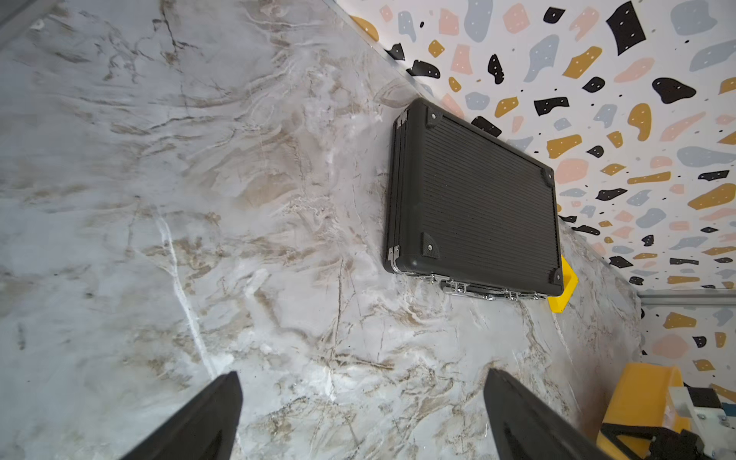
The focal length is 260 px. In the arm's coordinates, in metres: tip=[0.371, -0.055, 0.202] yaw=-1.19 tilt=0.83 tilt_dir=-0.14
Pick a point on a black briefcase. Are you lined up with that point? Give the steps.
Black briefcase: at (471, 213)
Going straight down, the gripper lands at: (275, 334)
Offset right in the picture ≈ 0.214 m
Offset up in the picture ≈ 0.129 m
Picture right, in the arm's axes = (cos(yaw), sin(yaw)) = (cos(-1.19), sin(-1.19)) = (0.372, -0.928)
Picture up, in the arm's axes = (-sin(yaw), cos(yaw)) = (0.928, 0.372)
Move = offset right · picture right + offset up · picture up = 0.214 · (0.372, -0.928) + 0.129 · (0.928, 0.372) = (0.199, -0.151) m
New position = tip + move = (0.371, -0.055) + (0.199, -0.151) = (0.570, -0.206) m
Length of the move = √(0.199² + (-0.151)²) = 0.250 m
Lined up (within 0.02 m)? 0.250 ≥ 0.02, so no
